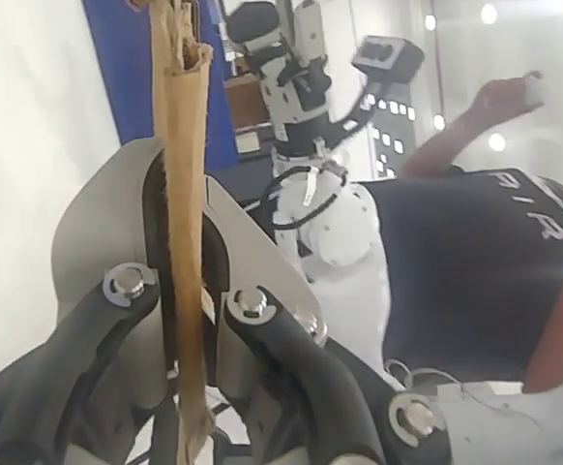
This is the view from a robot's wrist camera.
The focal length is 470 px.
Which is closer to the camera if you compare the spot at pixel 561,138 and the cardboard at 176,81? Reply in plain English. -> It looks like the cardboard at 176,81 is nearer.
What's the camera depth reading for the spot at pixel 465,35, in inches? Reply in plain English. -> It's 270.5 in away.
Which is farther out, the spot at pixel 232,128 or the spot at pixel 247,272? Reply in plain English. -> The spot at pixel 232,128 is the farther one.
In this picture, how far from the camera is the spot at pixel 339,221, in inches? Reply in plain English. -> The spot at pixel 339,221 sits about 19.0 in away.
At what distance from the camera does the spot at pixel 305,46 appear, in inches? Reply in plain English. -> Approximately 15.4 in.
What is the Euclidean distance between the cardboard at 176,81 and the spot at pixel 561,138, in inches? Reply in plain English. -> It comes to 269.1 in.
